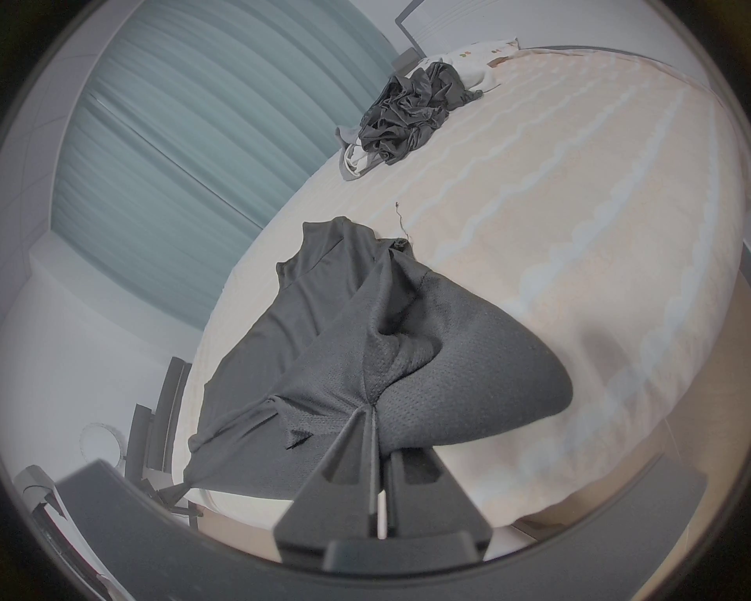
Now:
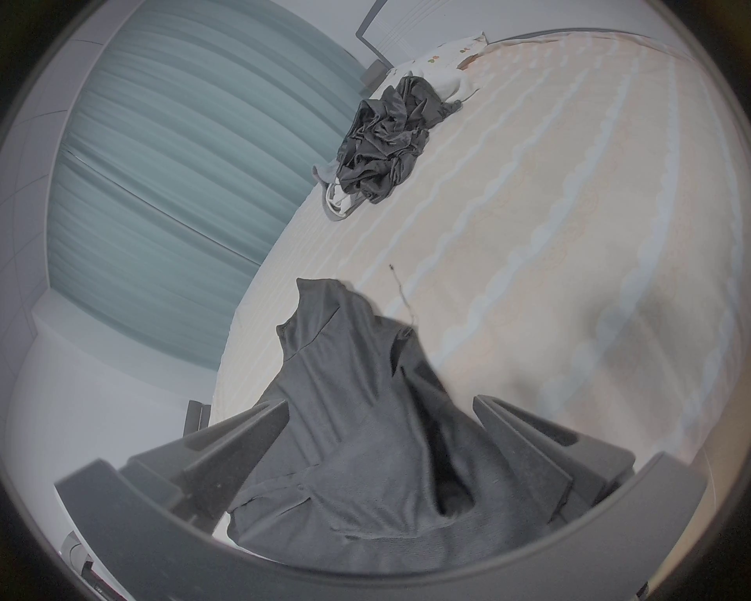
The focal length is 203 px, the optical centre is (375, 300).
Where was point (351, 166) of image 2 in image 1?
[374, 126]
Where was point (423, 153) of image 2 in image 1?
[440, 127]
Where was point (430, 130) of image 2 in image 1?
[450, 112]
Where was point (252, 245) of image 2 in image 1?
[258, 209]
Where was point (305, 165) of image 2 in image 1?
[323, 136]
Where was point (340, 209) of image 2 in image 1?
[356, 169]
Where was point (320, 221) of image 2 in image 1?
[334, 181]
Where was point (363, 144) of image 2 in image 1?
[387, 112]
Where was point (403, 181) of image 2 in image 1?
[418, 147]
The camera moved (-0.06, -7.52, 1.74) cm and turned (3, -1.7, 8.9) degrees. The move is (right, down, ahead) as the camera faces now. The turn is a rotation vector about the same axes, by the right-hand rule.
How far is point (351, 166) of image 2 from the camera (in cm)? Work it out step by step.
Same point in image 1: (374, 126)
Lens distortion: too large to triangulate
Depth: about 32.8 cm
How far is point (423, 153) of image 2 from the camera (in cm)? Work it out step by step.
Same point in image 1: (440, 127)
Lens distortion: too large to triangulate
Depth: about 31.3 cm
